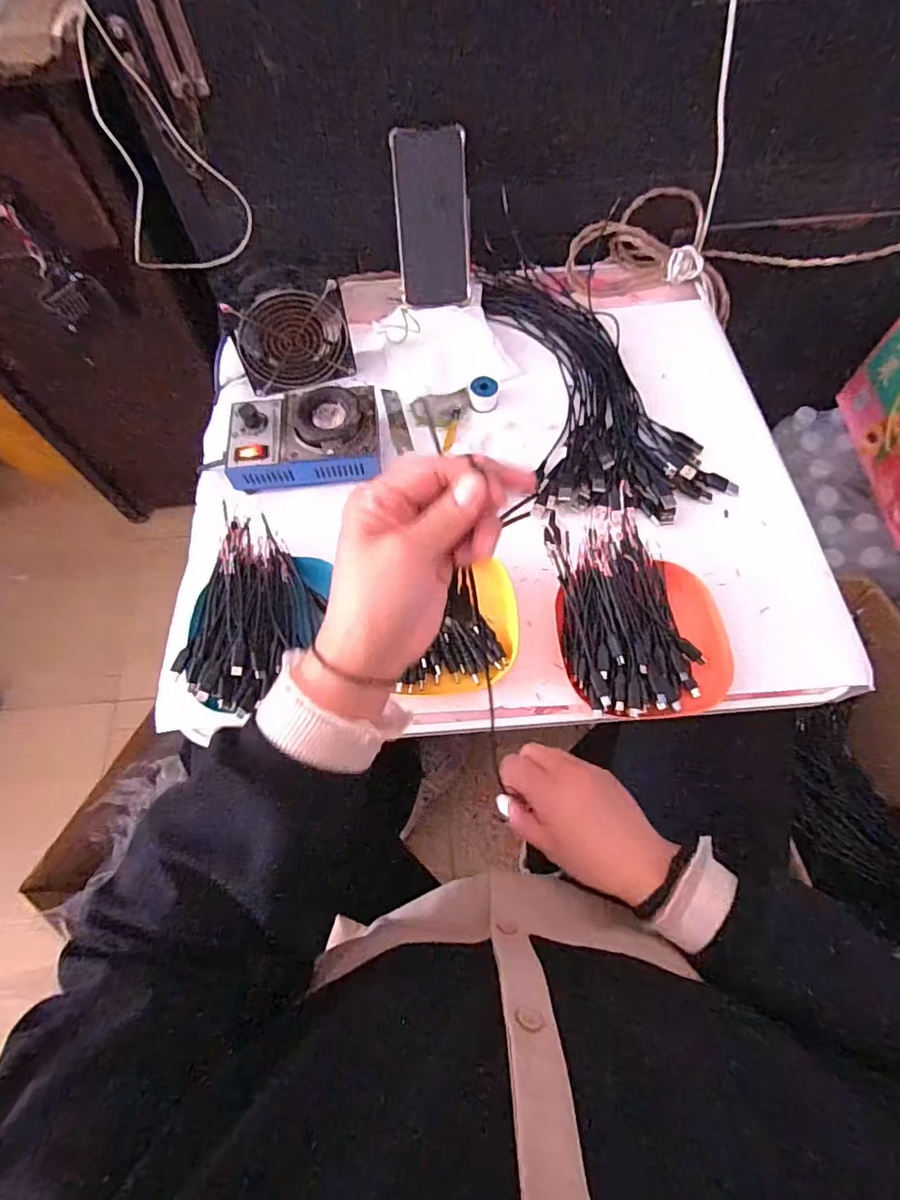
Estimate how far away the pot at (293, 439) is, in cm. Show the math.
Edges: (226, 447), (379, 431)
Physical span across the line of sight ≈ 15.6 cm
Span in the image = sqrt((379 - 226)^2 + (447 - 431)^2) = 154 px
Focal length ≈ 550 px
Distance from the camera = focal length * physical span / span in the image = 550 * 15.6 / 154 = 55.7 cm
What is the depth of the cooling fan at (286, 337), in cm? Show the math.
Edges: (234, 348), (348, 324)
Physical span across the line of sight ≈ 12.2 cm
Span in the image = sqrt((348 - 234)^2 + (348 - 324)^2) = 116 px
Distance from the camera = focal length * physical span / span in the image = 550 * 12.2 / 116 = 57.8 cm
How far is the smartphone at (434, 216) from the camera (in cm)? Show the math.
Edges: (426, 128), (437, 307)
Physical span across the line of sight ≈ 19.8 cm
Span in the image = sqrt((437 - 426)^2 + (307 - 128)^2) = 179 px
Distance from the camera = focal length * physical span / span in the image = 550 * 19.8 / 179 = 60.8 cm
